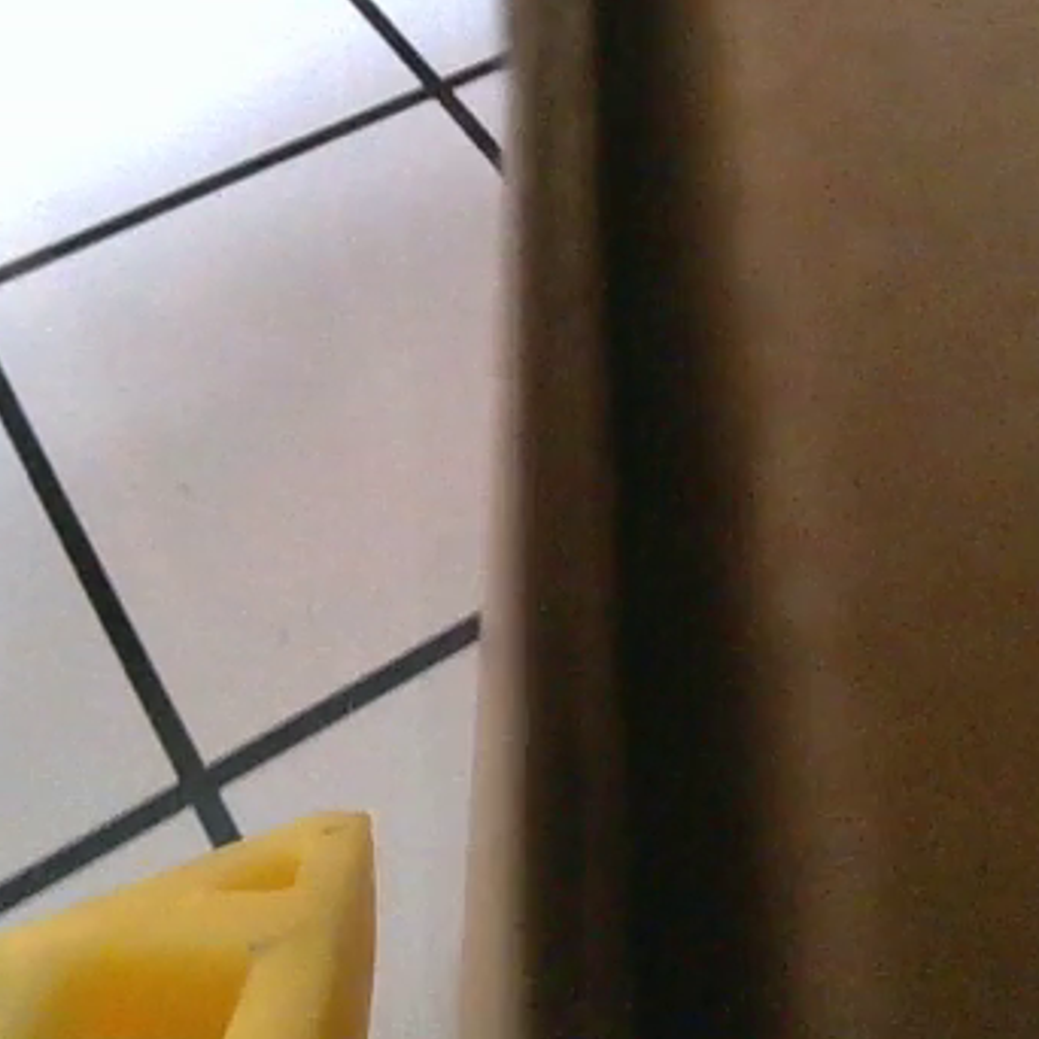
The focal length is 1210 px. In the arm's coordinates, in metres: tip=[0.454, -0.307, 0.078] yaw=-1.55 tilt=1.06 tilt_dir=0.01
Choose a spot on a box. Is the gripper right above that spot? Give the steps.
Box: at (943, 779)
Where the gripper would land: (439, 1012)
Error right in the picture ~ 0.062 m
Error up in the picture ~ 0.024 m
Picture right, in the arm's axes = (cos(yaw), sin(yaw)) = (cos(-1.55), sin(-1.55)) = (0.021, -1.000)
Picture up, in the arm's axes = (-sin(yaw), cos(yaw)) = (1.000, 0.021)
Move = error right * picture right + error up * picture up = 0.062 * (0.021, -1.000) + 0.024 * (1.000, 0.021) = (0.025, -0.061) m
New position = tip + move = (0.454, -0.307) + (0.025, -0.061) = (0.479, -0.368) m
Length of the move = sqrt(0.025**2 + (-0.061)**2) = 0.066 m
Lined up (within 0.02 m)? 0.066 >= 0.02, so no
